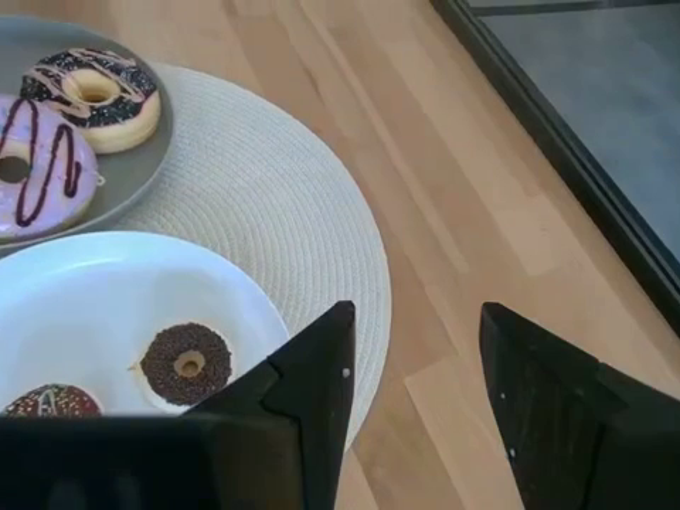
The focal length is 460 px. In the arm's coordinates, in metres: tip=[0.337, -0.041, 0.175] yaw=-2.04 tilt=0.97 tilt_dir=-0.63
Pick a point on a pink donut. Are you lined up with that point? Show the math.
Pink donut: at (6, 160)
Where the gripper would land if lowered straight down: (319, 461)
Gap right in the picture ~ -0.195 m
Gap up in the picture ~ 0.138 m
Picture right, in the arm's axes = (cos(yaw), sin(yaw)) = (cos(-2.04), sin(-2.04)) = (-0.452, -0.892)
Picture up, in the arm's axes = (-sin(yaw), cos(yaw)) = (0.892, -0.452)
Move = gap right * picture right + gap up * picture up = -0.195 * (-0.452, -0.892) + 0.138 * (0.892, -0.452) = (0.211, 0.112) m
Target = tip + move = (0.337, -0.041) + (0.211, 0.112) = (0.548, 0.071) m
Distance to move = sqrt(0.211**2 + 0.112**2) = 0.239 m
Lined up (within 0.02 m)? 0.239 >= 0.02, so no
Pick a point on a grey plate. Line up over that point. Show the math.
Grey plate: at (145, 163)
Where the gripper would land if lowered straight down: (319, 461)
Gap right in the picture ~ -0.136 m
Gap up in the picture ~ 0.176 m
Picture right, in the arm's axes = (cos(yaw), sin(yaw)) = (cos(-2.04), sin(-2.04)) = (-0.452, -0.892)
Picture up, in the arm's axes = (-sin(yaw), cos(yaw)) = (0.892, -0.452)
Move = gap right * picture right + gap up * picture up = -0.136 * (-0.452, -0.892) + 0.176 * (0.892, -0.452) = (0.218, 0.042) m
Target = tip + move = (0.337, -0.041) + (0.218, 0.042) = (0.555, 0.001) m
Distance to move = sqrt(0.218**2 + 0.042**2) = 0.222 m
Lined up before moving (within 0.02 m)? 0.222 >= 0.02, so no
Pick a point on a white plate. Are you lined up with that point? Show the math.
White plate: at (12, 305)
Where the gripper would land if lowered straight down: (319, 461)
Gap right in the picture ~ -0.176 m
Gap up in the picture ~ 0.067 m
Picture right, in the arm's axes = (cos(yaw), sin(yaw)) = (cos(-2.04), sin(-2.04)) = (-0.452, -0.892)
Picture up, in the arm's axes = (-sin(yaw), cos(yaw)) = (0.892, -0.452)
Move = gap right * picture right + gap up * picture up = -0.176 * (-0.452, -0.892) + 0.067 * (0.892, -0.452) = (0.139, 0.127) m
Target = tip + move = (0.337, -0.041) + (0.139, 0.127) = (0.476, 0.086) m
Distance to move = sqrt(0.139**2 + 0.127**2) = 0.188 m
Lined up (within 0.02 m)? 0.188 >= 0.02, so no
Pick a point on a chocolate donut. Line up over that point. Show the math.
Chocolate donut: at (94, 89)
Where the gripper would land if lowered straight down: (319, 461)
Gap right in the picture ~ -0.177 m
Gap up in the picture ~ 0.215 m
Picture right, in the arm's axes = (cos(yaw), sin(yaw)) = (cos(-2.04), sin(-2.04)) = (-0.452, -0.892)
Picture up, in the arm's axes = (-sin(yaw), cos(yaw)) = (0.892, -0.452)
Move = gap right * picture right + gap up * picture up = -0.177 * (-0.452, -0.892) + 0.215 * (0.892, -0.452) = (0.272, 0.061) m
Target = tip + move = (0.337, -0.041) + (0.272, 0.061) = (0.609, 0.020) m
Distance to move = sqrt(0.272**2 + 0.061**2) = 0.279 m
Lined up before moving (within 0.02 m)? 0.279 >= 0.02, so no
